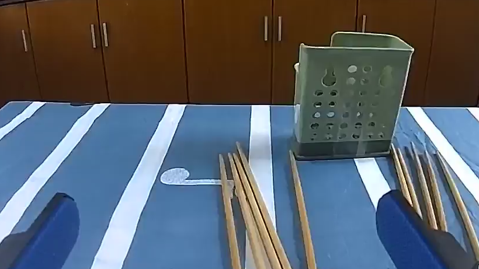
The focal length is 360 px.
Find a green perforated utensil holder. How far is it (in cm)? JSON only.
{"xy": [351, 99], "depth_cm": 39.9}
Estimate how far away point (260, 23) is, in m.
1.520
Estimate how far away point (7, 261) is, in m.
0.070
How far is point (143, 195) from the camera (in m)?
0.373
